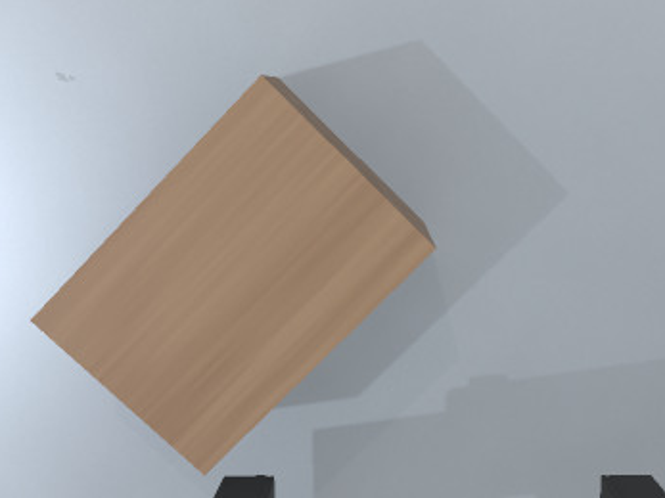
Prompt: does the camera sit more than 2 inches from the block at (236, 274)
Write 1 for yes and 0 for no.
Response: 1

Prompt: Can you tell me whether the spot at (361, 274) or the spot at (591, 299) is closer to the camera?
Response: The spot at (361, 274) is in front.

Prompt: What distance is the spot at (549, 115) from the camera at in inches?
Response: It's 5.9 inches away.

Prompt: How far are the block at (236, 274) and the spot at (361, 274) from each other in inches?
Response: About 0.7 inches apart.

